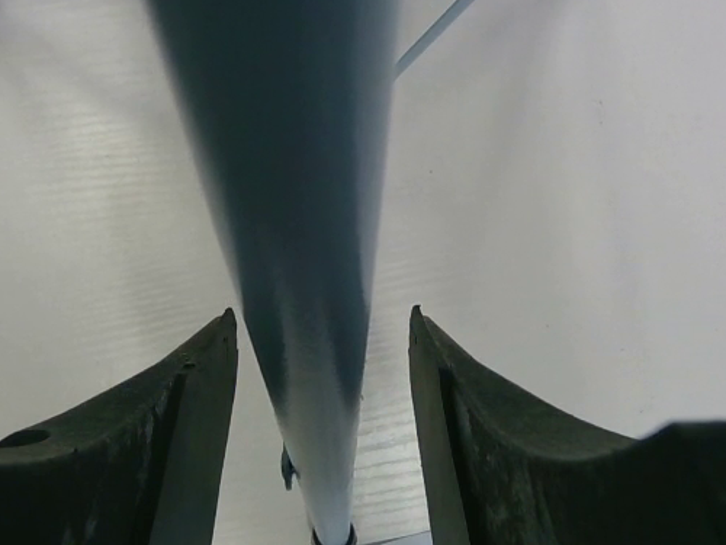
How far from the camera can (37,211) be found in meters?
0.25

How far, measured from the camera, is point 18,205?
0.25 m

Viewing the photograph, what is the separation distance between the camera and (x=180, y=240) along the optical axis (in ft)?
0.84

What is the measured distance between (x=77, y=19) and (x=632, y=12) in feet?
0.87

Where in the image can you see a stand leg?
[291,164]

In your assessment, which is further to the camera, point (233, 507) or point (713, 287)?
point (713, 287)

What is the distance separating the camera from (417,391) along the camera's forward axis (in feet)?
0.46

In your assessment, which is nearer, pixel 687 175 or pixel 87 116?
pixel 87 116

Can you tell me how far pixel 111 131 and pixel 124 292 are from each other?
74 millimetres

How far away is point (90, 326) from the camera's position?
252mm

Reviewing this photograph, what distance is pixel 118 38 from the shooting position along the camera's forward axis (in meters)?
0.26

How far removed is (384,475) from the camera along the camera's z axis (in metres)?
0.26

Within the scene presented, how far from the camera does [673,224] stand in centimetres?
27.5

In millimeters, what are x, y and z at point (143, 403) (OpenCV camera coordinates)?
(-35, 21, 89)

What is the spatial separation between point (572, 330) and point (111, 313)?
21.2cm

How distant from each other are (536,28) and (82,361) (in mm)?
263

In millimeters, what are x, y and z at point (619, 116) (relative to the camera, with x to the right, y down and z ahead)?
(123, -75, 274)

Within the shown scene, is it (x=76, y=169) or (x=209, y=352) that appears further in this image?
(x=76, y=169)
